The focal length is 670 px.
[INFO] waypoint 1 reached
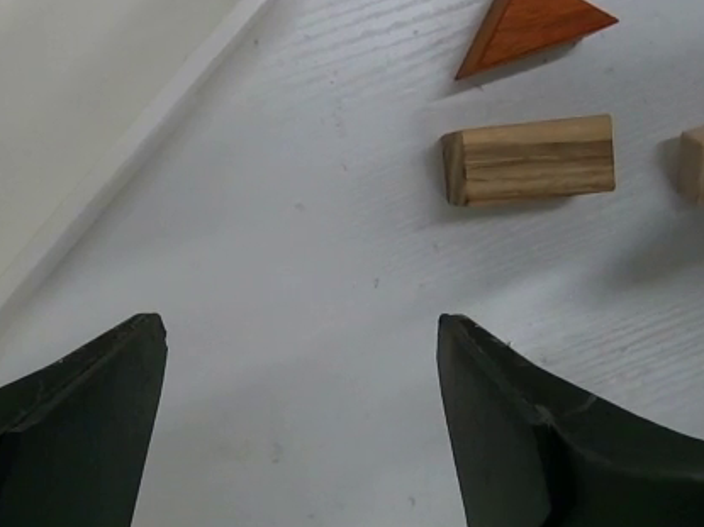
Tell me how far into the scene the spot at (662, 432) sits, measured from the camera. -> Approximately 0.083 meters
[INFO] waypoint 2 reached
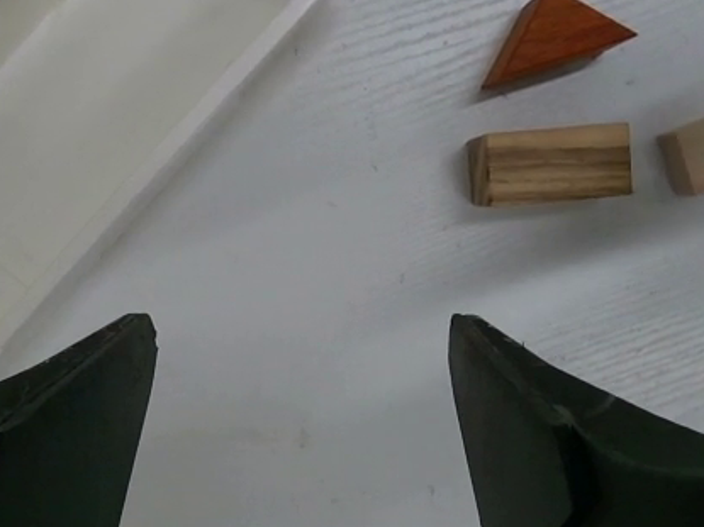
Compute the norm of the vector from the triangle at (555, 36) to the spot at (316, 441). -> Approximately 0.201 meters
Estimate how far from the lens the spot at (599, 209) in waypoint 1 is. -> Approximately 0.291 meters
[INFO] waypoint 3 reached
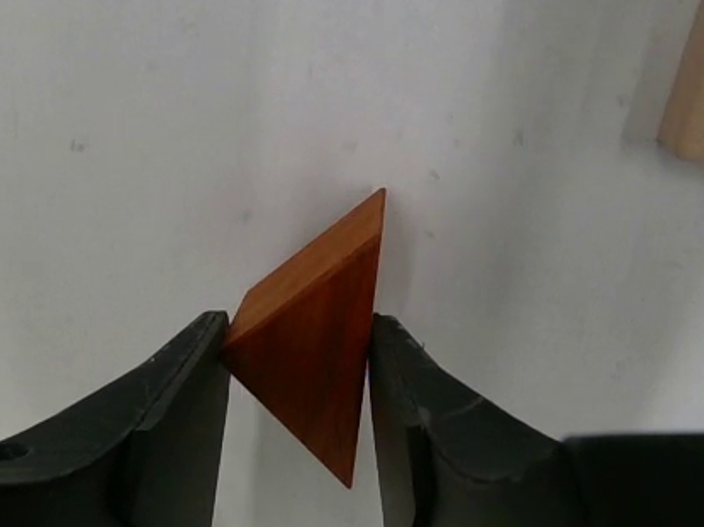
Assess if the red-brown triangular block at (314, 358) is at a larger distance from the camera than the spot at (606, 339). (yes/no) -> No
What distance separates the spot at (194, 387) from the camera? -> Approximately 0.108 meters
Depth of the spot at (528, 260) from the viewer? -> Approximately 0.149 meters
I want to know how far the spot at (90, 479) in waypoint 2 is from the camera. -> Approximately 0.110 meters
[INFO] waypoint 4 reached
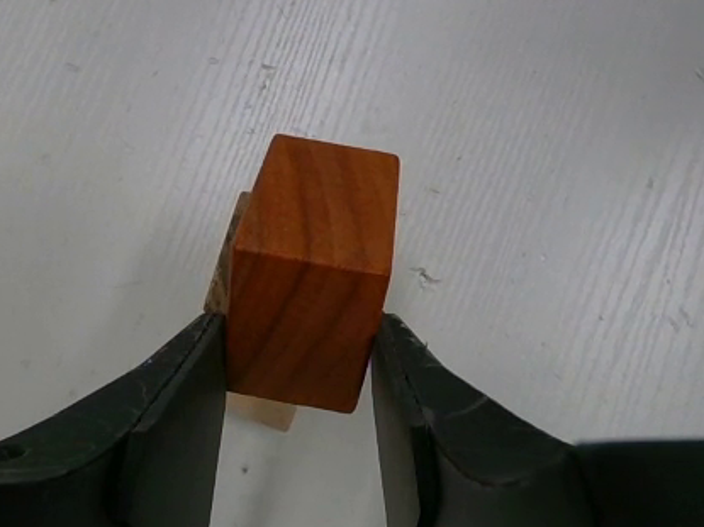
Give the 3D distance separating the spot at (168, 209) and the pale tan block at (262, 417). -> Approximately 0.077 meters
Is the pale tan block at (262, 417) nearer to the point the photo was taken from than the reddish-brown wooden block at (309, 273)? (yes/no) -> No
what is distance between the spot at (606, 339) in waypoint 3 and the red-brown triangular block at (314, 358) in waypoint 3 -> Approximately 0.070 meters
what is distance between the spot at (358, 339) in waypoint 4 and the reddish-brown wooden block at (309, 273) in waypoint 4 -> Approximately 0.019 meters
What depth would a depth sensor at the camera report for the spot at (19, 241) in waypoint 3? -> Approximately 0.170 meters
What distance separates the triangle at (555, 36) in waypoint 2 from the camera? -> Approximately 0.265 meters
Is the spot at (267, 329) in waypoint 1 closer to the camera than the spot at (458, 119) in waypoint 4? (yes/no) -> No
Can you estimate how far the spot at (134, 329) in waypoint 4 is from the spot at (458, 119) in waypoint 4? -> Approximately 0.131 meters
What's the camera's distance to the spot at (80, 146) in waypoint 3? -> Approximately 0.156 meters
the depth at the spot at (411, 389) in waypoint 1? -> Approximately 0.291 meters
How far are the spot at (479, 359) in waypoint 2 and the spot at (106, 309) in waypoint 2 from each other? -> Approximately 0.215 meters
